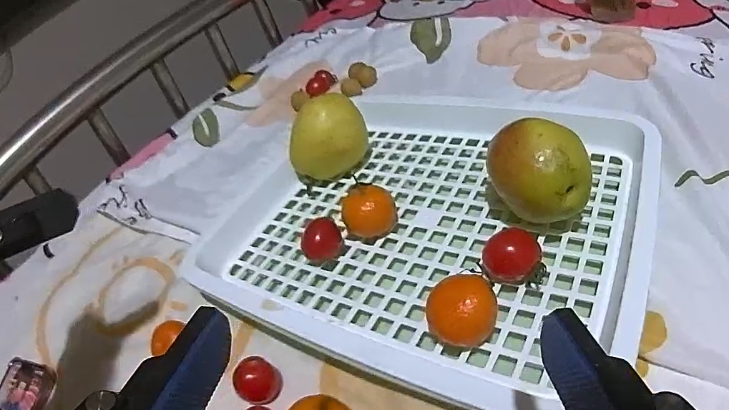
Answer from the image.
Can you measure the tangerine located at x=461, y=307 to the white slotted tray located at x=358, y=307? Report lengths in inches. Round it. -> 3
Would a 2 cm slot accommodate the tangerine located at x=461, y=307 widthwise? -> no
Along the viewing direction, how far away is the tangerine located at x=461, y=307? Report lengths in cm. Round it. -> 21
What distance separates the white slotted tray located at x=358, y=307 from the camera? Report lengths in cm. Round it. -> 27
